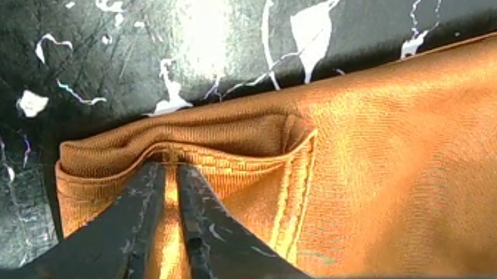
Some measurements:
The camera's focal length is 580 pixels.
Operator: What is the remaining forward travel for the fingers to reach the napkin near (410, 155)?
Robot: 3.2 cm
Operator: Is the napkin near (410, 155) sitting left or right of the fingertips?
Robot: Right
